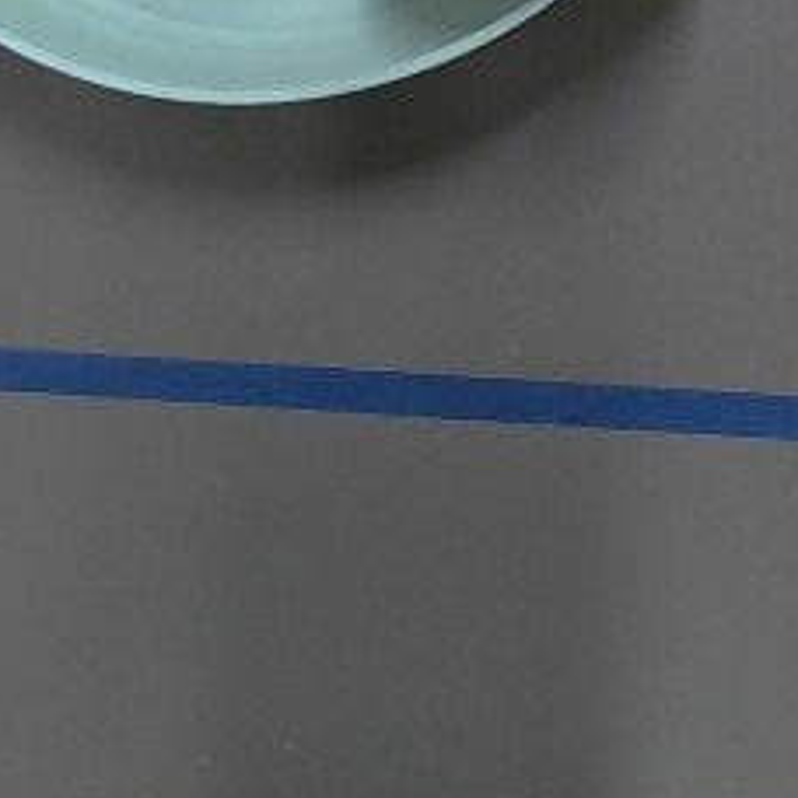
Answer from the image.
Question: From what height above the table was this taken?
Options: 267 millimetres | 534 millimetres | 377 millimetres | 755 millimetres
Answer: 377 millimetres

